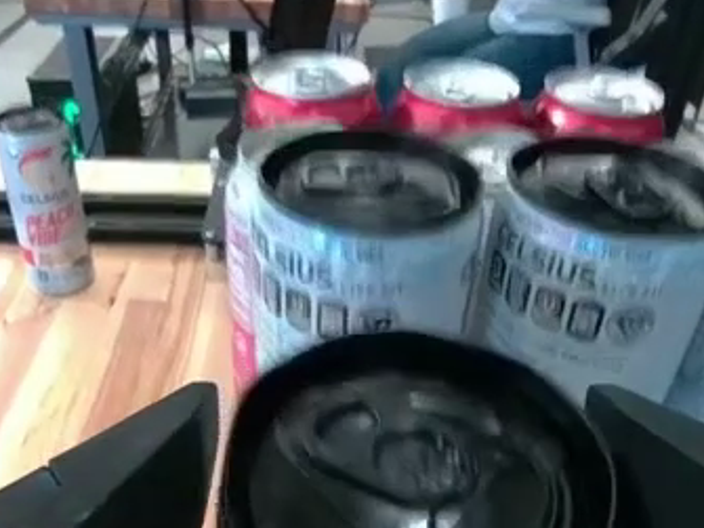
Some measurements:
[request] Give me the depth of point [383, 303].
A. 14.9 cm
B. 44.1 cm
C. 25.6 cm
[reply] A. 14.9 cm
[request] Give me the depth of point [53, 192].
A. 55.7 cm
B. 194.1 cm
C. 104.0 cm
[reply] A. 55.7 cm
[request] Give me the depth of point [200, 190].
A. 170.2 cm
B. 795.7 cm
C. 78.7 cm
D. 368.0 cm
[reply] C. 78.7 cm
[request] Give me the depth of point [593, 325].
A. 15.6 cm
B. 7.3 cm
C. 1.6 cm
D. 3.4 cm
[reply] A. 15.6 cm
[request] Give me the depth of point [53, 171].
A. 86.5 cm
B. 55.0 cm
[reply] B. 55.0 cm
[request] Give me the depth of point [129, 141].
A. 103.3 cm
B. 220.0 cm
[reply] B. 220.0 cm
